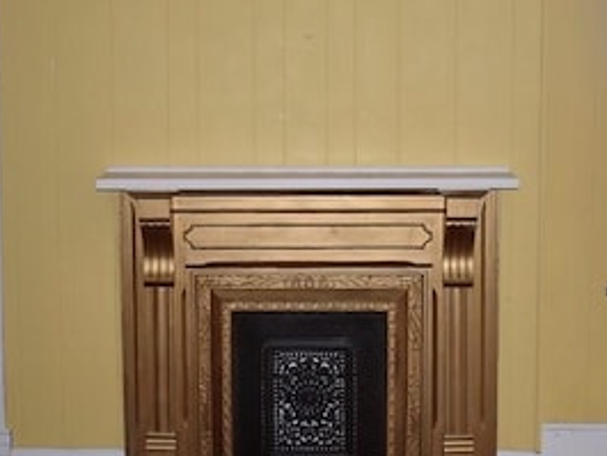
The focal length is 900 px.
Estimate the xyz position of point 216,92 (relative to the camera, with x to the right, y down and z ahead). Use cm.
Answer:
(-29, -46, 303)

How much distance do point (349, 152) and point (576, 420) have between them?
4.51ft

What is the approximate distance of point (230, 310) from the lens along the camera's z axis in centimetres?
303

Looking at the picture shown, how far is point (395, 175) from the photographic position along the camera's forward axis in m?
2.95

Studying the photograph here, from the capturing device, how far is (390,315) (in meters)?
3.01

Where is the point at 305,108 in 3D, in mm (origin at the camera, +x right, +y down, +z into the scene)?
(8, -403, 3031)

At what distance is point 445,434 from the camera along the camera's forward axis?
304cm

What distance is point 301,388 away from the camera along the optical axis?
306 centimetres

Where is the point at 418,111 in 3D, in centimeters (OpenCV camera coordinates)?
(38, -39, 301)

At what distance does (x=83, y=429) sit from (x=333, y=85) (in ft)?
4.82

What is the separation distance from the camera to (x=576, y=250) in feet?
11.1

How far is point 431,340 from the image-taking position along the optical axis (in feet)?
9.86

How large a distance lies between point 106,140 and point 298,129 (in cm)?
65

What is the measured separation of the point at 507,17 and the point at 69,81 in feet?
4.87

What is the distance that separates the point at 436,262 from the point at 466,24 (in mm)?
797

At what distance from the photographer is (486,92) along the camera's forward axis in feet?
9.82

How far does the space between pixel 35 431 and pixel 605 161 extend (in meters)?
2.26

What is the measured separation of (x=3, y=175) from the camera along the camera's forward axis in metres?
3.10
